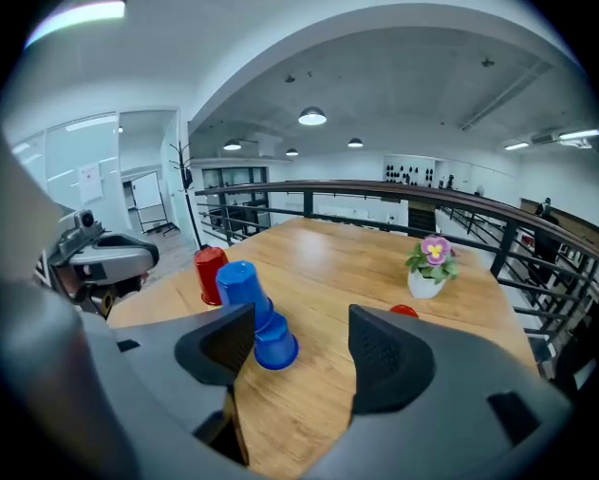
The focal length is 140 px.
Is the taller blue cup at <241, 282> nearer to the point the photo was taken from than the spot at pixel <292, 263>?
yes
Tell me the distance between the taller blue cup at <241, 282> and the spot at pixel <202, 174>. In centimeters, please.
637.1 cm
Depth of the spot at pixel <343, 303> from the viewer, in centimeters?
29.3 cm
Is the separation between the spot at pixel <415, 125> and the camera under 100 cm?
no
